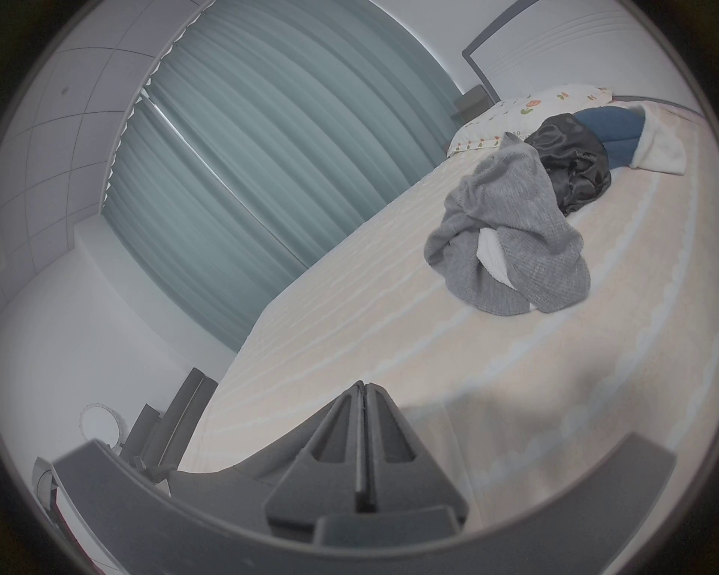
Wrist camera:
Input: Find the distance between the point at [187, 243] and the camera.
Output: 1.47 m.
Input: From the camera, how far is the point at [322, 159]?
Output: 1.19 m.
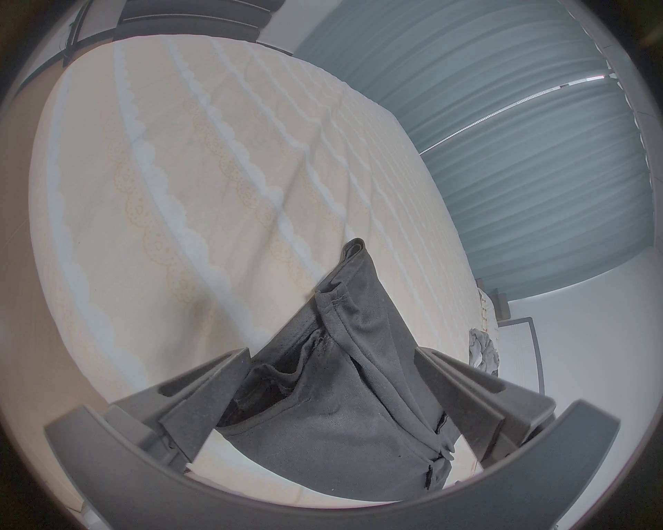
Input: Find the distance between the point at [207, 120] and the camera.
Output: 0.12 m.
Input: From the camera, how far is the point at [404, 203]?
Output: 0.39 m.
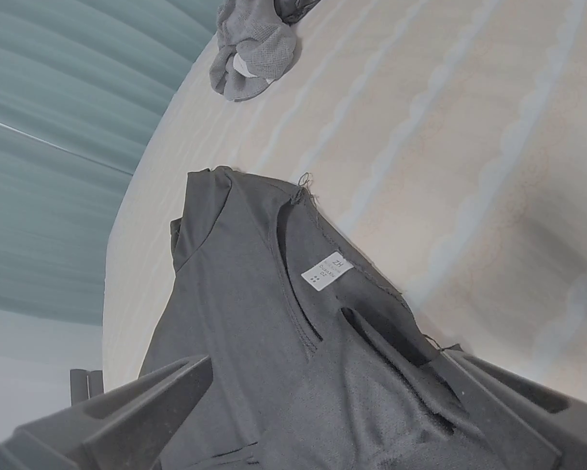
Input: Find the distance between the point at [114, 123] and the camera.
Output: 1.27 m.
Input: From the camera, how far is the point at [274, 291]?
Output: 0.22 m.
